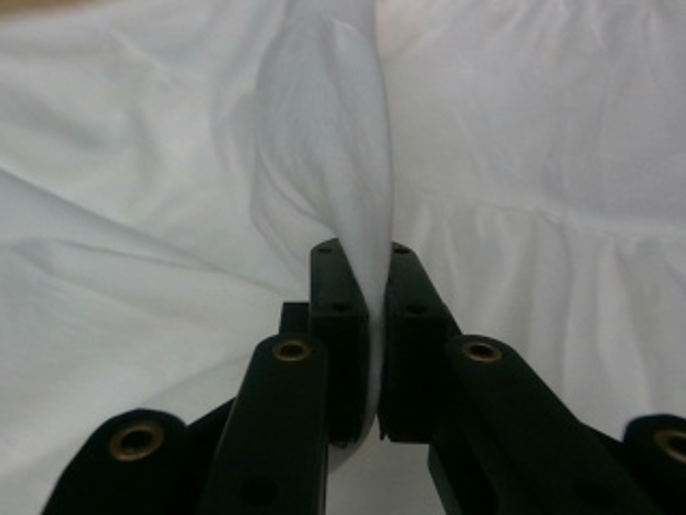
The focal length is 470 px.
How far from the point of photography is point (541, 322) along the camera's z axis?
21.1 centimetres

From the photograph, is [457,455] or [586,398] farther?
[586,398]

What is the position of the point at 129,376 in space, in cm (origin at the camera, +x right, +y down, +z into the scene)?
(-9.3, 5.2, 19.7)

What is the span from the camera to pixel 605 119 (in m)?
0.292

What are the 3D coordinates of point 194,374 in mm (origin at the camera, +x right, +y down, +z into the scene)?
(-64, 50, 196)

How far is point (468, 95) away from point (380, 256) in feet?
0.823

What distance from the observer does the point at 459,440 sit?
0.231ft

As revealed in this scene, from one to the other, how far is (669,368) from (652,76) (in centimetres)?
21.2

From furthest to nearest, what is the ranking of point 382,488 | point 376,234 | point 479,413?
1. point 382,488
2. point 376,234
3. point 479,413

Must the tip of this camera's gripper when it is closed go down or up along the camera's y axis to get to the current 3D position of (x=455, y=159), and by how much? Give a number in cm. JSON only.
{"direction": "up", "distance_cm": 6.4}

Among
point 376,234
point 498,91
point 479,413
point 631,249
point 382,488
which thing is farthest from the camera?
point 498,91

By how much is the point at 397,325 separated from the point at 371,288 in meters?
0.016

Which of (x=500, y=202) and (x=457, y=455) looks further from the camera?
(x=500, y=202)

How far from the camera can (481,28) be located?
0.352 m

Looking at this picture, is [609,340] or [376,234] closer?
[376,234]

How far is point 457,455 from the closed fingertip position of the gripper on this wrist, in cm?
5.0

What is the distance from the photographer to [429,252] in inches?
9.43

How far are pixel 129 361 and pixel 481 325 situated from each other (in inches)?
6.18

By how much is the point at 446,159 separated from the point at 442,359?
22.2 centimetres

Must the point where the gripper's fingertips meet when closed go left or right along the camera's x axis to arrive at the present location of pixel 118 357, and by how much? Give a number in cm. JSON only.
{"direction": "left", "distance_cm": 10.2}

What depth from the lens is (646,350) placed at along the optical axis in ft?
0.664

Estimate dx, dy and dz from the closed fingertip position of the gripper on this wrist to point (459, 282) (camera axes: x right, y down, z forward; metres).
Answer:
(0.054, 0.005, 0.114)

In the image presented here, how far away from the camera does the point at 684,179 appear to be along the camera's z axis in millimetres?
257

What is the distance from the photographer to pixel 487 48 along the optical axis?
343 mm

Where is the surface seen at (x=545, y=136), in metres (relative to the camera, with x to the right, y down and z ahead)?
(0.121, -0.073, 0.287)

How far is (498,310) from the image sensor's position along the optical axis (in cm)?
21.6

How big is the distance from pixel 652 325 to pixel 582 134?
128mm
